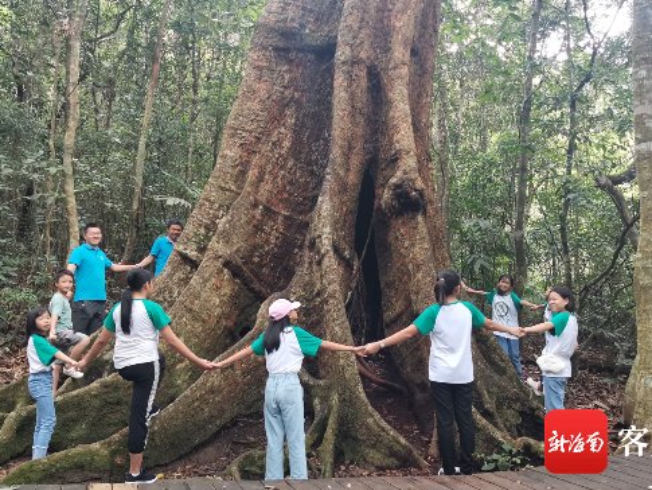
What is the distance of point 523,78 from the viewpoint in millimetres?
11691

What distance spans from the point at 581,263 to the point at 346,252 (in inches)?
430

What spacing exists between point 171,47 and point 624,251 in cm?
1199

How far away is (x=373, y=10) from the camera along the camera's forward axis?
7.52m

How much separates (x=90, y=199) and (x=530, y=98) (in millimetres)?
9539

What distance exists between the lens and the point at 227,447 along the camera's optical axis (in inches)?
217

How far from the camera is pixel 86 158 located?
12.7 m

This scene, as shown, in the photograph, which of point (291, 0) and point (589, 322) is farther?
point (589, 322)

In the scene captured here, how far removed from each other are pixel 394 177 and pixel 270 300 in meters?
1.88

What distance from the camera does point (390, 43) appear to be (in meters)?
7.41

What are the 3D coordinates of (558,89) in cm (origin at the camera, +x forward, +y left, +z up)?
(1266, -486, 325)

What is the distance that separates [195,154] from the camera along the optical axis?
14.7 m

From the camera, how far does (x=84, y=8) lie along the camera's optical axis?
9.76m

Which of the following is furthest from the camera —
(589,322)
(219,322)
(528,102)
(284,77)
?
(589,322)

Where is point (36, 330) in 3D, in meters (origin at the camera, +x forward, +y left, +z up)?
(5.01, 2.43, -0.72)

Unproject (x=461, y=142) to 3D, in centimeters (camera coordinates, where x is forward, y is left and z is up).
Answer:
(1667, -375, 284)

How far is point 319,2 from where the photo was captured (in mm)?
7996

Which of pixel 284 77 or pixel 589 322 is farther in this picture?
pixel 589 322

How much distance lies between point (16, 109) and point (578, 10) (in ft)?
39.0

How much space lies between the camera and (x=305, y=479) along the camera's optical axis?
4318 millimetres

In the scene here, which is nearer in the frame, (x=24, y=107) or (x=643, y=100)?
(x=643, y=100)

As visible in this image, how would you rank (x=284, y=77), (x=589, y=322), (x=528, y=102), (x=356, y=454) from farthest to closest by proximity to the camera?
(x=589, y=322)
(x=528, y=102)
(x=284, y=77)
(x=356, y=454)

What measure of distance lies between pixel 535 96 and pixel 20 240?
10747 mm
